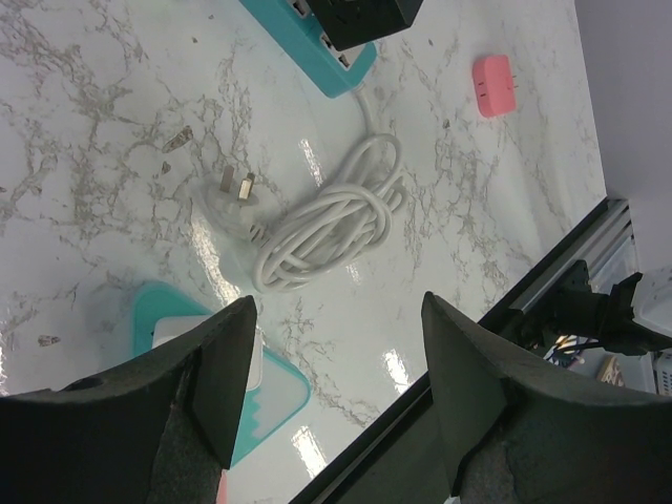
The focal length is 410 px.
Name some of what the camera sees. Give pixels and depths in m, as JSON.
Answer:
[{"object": "white plug", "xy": [233, 189], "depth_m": 0.301}]

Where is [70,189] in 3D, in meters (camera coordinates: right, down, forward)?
(-0.163, -0.038, 0.245)

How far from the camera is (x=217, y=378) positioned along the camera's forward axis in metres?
0.103

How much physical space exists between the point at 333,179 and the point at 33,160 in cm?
21.1

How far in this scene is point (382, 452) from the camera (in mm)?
405

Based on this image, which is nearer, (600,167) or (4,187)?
(4,187)

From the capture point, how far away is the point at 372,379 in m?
0.394

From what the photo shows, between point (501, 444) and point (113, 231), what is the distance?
25.8 cm

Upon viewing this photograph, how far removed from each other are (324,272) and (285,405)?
0.340 feet

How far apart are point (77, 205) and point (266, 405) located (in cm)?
17.4

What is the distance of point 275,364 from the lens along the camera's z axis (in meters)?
0.280

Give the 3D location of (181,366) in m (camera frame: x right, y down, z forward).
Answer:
(-0.033, 0.023, 0.083)

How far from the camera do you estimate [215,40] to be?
0.960ft

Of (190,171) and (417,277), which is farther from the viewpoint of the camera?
(417,277)

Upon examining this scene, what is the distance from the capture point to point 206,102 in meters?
0.291

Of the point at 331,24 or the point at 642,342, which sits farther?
the point at 642,342

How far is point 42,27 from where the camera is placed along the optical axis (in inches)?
9.22

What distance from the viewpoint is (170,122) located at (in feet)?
0.908
